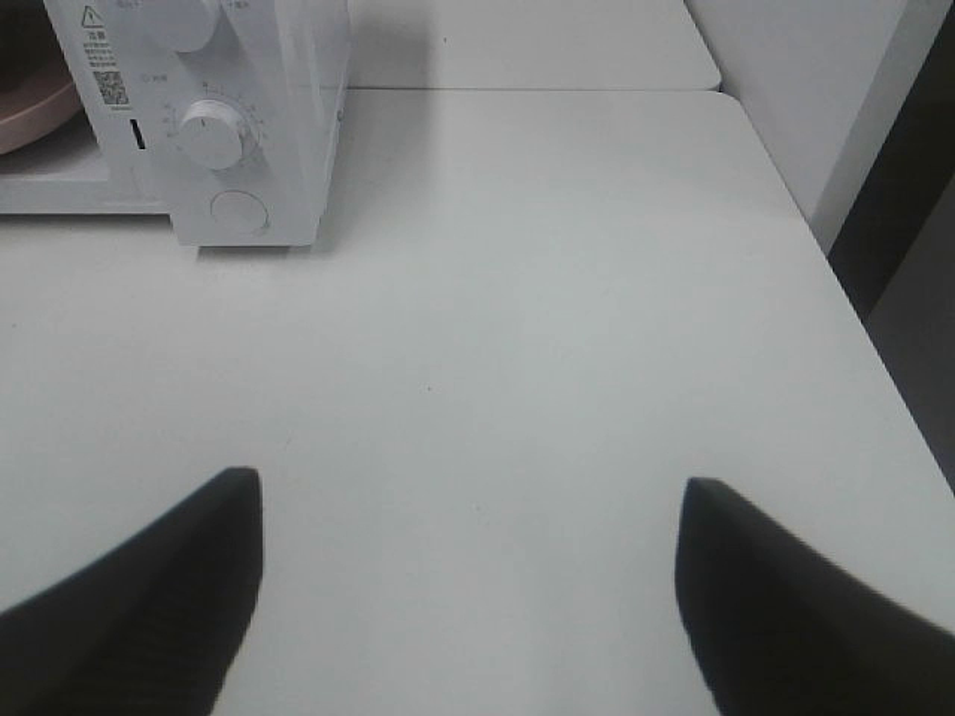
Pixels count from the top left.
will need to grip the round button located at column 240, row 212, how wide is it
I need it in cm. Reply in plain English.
A gripper closing on the round button located at column 240, row 212 needs an opening of about 3.5 cm.

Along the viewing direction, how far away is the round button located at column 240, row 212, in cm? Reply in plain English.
Looking through the camera, the round button located at column 240, row 212 is about 48.7 cm away.

